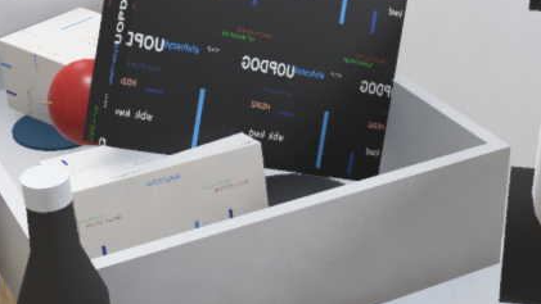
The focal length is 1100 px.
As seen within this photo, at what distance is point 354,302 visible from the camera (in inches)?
36.31

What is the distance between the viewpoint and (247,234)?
837mm

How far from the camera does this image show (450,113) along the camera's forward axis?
0.99m

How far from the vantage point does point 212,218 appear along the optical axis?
3.050 ft

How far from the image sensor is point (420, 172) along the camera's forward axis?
896mm

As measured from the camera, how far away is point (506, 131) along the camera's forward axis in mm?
1294

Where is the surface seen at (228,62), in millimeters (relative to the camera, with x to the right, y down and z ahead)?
(-36, -77, 948)

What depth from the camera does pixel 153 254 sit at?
804mm

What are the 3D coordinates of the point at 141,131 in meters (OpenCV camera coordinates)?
(-0.106, -0.017, 0.909)

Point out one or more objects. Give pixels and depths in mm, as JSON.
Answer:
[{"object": "box", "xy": [161, 191], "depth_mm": 902}]

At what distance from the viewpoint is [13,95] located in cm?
126.3
